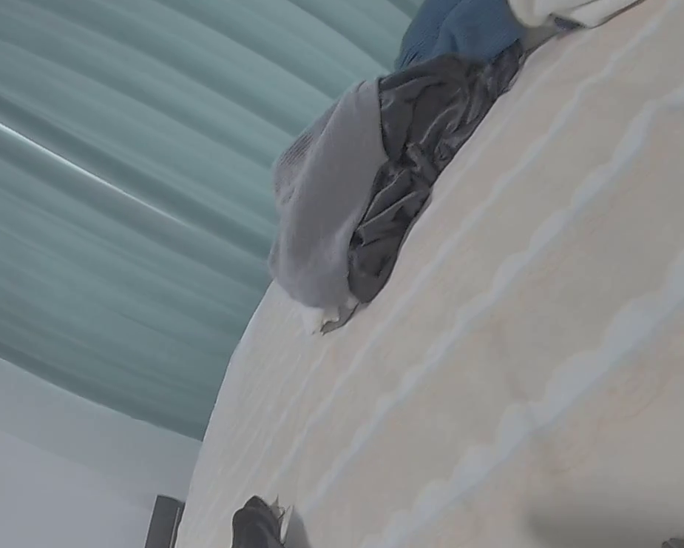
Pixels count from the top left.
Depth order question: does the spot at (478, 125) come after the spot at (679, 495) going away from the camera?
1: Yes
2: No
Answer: 1
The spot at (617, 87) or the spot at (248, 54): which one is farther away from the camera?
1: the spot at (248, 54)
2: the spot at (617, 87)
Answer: 1
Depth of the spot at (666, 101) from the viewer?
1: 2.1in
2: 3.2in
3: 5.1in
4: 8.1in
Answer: 3
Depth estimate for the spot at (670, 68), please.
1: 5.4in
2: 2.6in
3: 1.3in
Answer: 1
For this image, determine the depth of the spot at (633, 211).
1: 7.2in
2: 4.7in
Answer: 2
